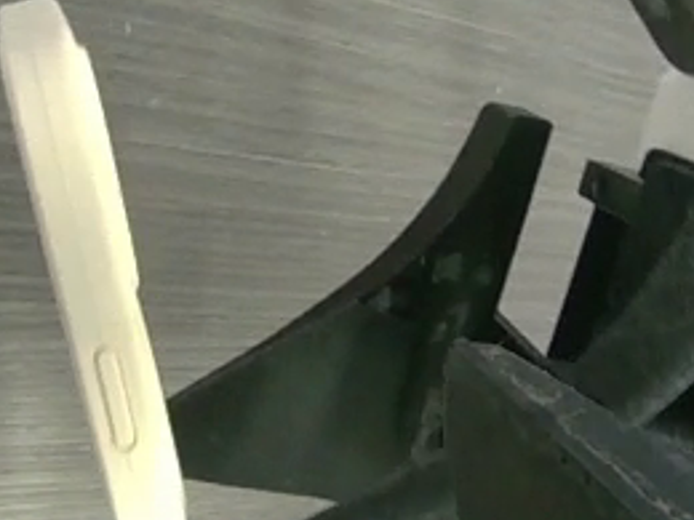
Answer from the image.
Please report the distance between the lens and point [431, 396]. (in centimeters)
28 cm.
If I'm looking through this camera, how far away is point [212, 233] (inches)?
15 in.
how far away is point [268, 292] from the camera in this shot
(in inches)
16 in.
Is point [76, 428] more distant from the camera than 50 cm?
No.
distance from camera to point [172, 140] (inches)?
14 in.
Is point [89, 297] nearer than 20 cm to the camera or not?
Yes.
